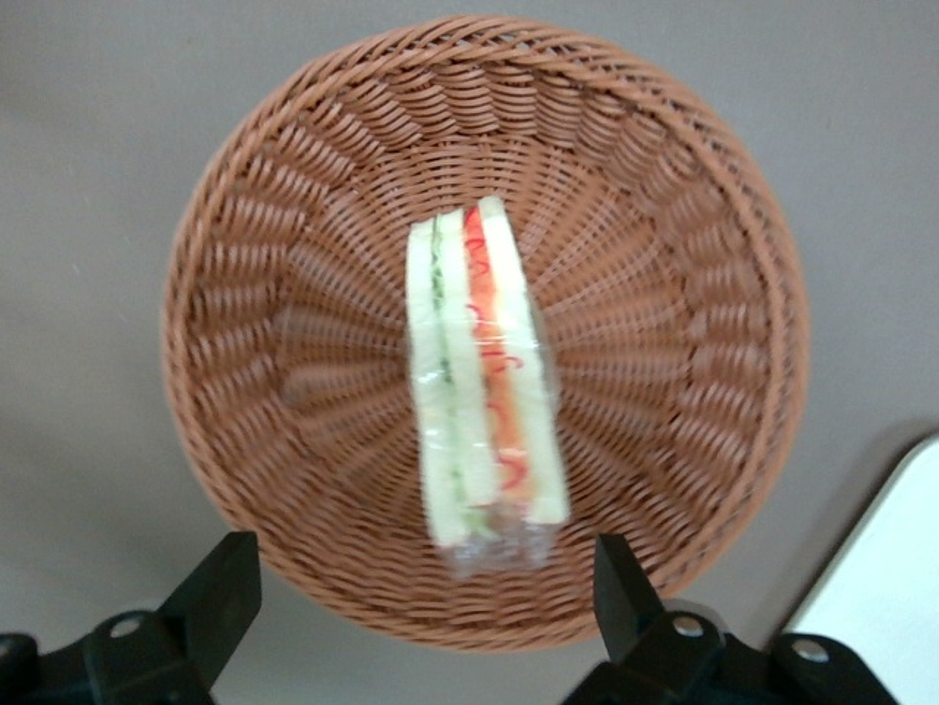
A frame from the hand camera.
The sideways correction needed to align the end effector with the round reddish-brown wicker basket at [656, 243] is 103 millimetres right.
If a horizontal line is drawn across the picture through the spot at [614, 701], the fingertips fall above it.
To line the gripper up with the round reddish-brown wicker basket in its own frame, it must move 89 millimetres up.
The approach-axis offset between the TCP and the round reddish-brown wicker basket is 132 millimetres.
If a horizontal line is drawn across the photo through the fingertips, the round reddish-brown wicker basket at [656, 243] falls above it.
